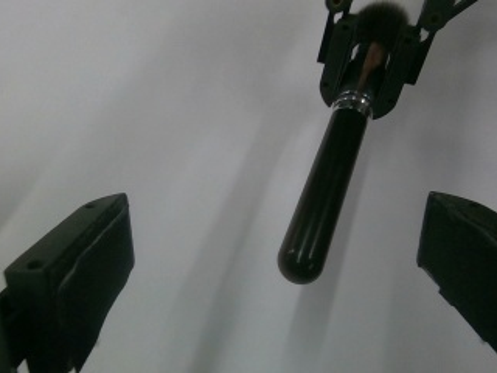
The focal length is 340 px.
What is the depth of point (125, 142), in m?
0.222
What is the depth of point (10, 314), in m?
0.061
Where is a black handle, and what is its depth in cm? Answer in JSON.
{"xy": [305, 244], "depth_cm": 11.3}
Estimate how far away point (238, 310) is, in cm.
17.2
